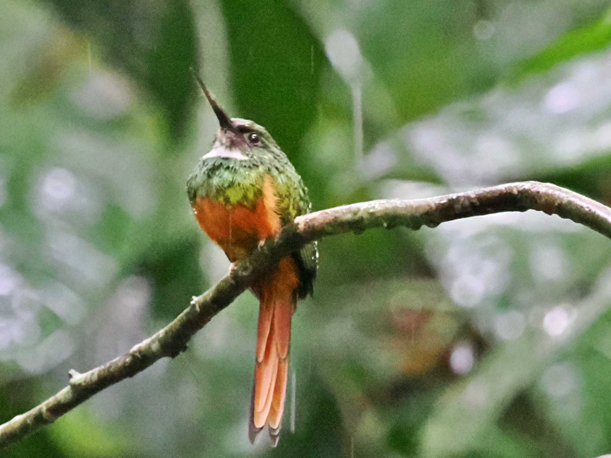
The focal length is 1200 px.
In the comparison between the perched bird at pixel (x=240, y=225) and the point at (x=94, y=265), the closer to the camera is the perched bird at pixel (x=240, y=225).
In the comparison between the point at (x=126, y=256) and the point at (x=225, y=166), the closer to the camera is the point at (x=225, y=166).
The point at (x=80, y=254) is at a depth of 79.3 cm.
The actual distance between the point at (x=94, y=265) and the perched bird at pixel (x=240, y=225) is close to 24.2 cm.
